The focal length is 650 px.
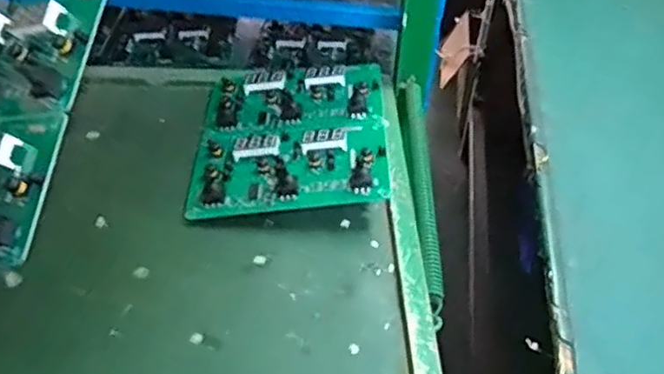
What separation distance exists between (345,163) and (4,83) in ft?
0.836

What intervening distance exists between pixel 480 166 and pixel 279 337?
49.48 inches

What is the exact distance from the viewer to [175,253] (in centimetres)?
51.5

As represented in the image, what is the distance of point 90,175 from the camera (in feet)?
1.895

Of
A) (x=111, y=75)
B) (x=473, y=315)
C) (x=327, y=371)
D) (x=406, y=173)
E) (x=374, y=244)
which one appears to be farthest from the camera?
(x=473, y=315)

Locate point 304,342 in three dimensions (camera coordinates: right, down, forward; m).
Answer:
(-0.018, 0.109, 0.454)

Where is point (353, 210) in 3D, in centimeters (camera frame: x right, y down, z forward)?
(1.9, 2.0, 55.2)

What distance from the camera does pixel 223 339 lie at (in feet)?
1.494

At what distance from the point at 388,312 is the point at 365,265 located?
4.9cm

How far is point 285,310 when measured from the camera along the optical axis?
47.4 centimetres

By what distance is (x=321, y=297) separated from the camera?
0.485 meters

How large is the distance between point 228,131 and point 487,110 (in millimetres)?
1160

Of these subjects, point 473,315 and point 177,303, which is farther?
point 473,315

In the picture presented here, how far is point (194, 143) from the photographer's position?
0.617 m

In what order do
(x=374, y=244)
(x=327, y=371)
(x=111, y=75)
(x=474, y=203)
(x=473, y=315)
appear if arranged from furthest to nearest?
(x=474, y=203) > (x=473, y=315) > (x=111, y=75) > (x=374, y=244) > (x=327, y=371)

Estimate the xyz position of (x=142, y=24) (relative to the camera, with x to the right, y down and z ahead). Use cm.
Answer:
(-26.3, -22.5, 96.3)

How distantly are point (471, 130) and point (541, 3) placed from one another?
0.666 metres

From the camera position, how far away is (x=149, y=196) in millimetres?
563

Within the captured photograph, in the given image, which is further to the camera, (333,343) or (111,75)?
(111,75)

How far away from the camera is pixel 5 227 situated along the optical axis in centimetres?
41.1

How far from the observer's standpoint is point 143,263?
509mm

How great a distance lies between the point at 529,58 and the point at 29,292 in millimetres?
762

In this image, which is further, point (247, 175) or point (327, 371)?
point (247, 175)
